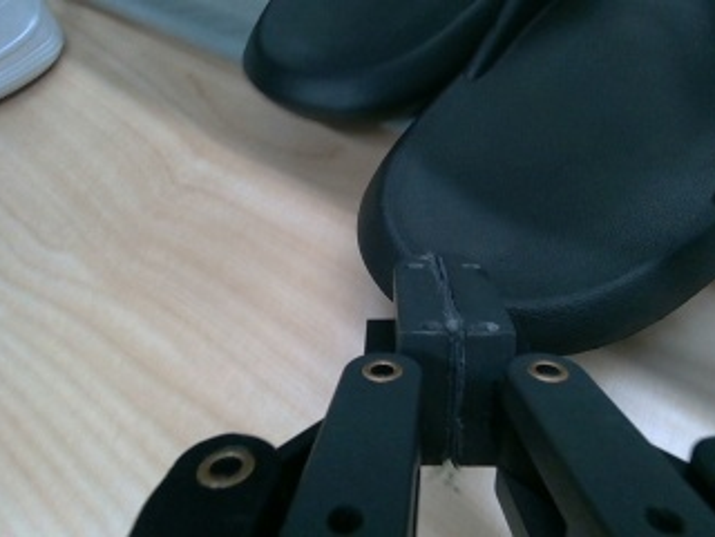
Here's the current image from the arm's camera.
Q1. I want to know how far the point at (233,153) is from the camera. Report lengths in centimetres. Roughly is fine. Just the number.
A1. 20

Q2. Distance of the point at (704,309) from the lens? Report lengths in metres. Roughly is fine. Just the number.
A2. 0.13

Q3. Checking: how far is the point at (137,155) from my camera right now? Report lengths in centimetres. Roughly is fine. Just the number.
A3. 22

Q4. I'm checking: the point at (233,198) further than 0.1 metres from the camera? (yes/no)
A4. Yes.

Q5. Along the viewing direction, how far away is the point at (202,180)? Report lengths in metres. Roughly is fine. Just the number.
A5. 0.20

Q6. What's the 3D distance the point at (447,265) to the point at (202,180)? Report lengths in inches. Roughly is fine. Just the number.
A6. 5

